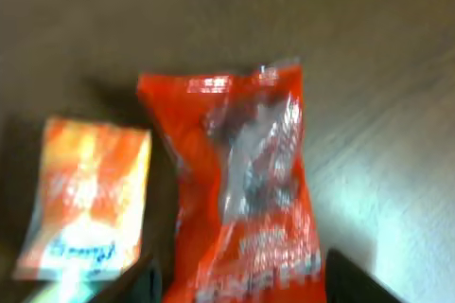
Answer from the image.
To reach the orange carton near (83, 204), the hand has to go left.
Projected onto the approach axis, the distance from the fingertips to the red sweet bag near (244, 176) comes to 0.08 m.
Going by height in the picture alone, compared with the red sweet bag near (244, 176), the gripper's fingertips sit lower.
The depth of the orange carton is 0.15 m.
